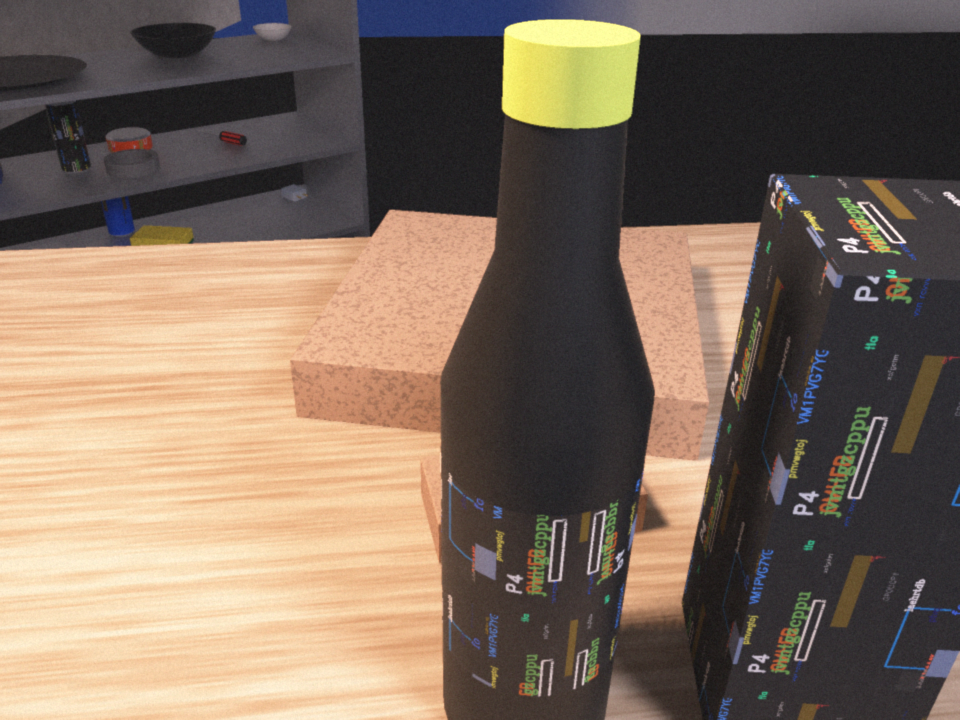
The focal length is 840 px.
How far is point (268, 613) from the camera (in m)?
0.34
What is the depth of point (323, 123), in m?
1.88
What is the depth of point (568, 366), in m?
0.21
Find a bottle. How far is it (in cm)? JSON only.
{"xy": [546, 397], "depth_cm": 20.8}
